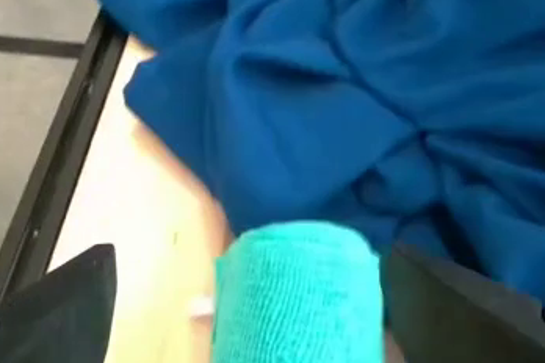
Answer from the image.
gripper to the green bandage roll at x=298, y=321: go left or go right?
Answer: right
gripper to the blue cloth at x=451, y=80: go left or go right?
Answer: right
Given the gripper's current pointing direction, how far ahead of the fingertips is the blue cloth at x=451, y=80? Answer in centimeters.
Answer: 10.0
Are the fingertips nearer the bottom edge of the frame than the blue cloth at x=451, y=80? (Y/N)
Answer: Y
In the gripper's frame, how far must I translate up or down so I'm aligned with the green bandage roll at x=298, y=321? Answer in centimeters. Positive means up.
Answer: -2.4
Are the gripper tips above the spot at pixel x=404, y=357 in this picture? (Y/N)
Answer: Y
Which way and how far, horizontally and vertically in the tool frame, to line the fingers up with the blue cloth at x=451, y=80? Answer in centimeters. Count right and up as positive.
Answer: (7.9, 2.6)
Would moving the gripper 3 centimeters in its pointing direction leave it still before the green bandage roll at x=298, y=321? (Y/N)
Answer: N
